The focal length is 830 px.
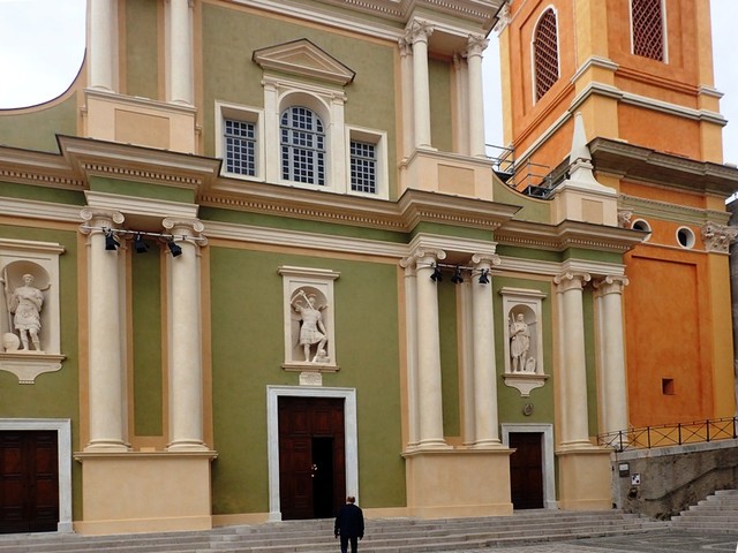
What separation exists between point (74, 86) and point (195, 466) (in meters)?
8.40

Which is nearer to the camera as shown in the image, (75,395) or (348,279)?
(75,395)

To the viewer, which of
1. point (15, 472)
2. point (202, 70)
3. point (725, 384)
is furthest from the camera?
point (725, 384)

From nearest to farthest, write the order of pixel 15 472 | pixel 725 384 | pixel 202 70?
pixel 15 472 < pixel 202 70 < pixel 725 384

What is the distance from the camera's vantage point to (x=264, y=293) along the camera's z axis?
61.2 feet

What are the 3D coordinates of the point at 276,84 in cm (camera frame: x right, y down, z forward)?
(-220, -455, 1975)

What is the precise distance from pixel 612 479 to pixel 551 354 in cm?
346

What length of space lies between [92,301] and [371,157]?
26.1 ft

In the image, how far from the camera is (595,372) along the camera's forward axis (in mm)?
22000

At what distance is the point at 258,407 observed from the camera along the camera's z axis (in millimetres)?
18125

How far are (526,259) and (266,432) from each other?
8286 millimetres

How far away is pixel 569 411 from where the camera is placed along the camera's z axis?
21328 mm

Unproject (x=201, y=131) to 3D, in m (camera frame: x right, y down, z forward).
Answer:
(-3.77, -3.25, 18.69)

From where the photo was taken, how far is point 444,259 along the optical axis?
20.2 metres

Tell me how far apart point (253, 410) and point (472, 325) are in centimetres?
579

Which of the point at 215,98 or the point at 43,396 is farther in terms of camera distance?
the point at 215,98

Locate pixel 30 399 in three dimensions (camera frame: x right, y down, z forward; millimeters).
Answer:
(-6516, 2364, 16031)

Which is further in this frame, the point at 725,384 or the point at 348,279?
the point at 725,384

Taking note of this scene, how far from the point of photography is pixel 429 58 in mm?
21719

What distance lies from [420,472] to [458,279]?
15.3 feet

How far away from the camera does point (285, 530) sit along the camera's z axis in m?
16.5

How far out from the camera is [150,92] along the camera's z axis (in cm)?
1831

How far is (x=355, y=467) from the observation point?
1883cm
